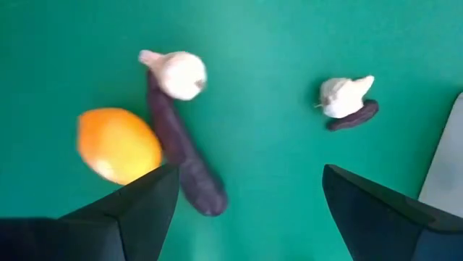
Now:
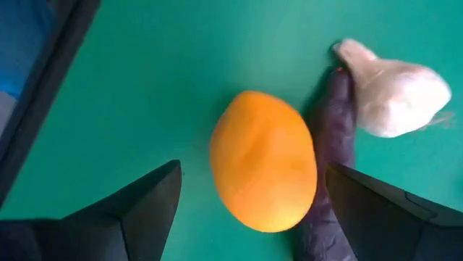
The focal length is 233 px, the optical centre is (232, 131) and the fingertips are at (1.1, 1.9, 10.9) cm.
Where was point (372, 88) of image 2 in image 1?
[160, 77]
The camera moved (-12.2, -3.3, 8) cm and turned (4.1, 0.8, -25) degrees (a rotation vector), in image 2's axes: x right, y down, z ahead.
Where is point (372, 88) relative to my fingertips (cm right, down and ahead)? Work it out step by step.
In image 1: (160, 77)
Lens distortion: small
Without the rotation = (160, 77) rotated by (-4.1, -0.8, 25) degrees = (184, 68)
Parallax in x = 184 − 372 = -188 px
Pixels from centre = 184 − 232 = -48 px
Depth = (focal length × move right − pixels from centre × move ahead) ÷ parallax = (233 × (-12.2) − (-48) × 8) ÷ (-188) = (-2842.6 − (-384)) ÷ (-188) = -2458.6 ÷ (-188) = 13.1 cm
Right of the camera = (x − centre x) × depth ÷ focal length = (372 − 232) × 13.1 ÷ 233 = 7.9 cm
Down from the camera = (y − centre y) × depth ÷ focal length = (88 − 131) × 13.1 ÷ 233 = -2.4 cm
From the fingertips = (right, down, depth) − fingertips = (7.9, -2.4, 13.1) − (1.1, 1.9, 10.9) = (6.8, -4.3, 2.2) cm
Between the fingers? no
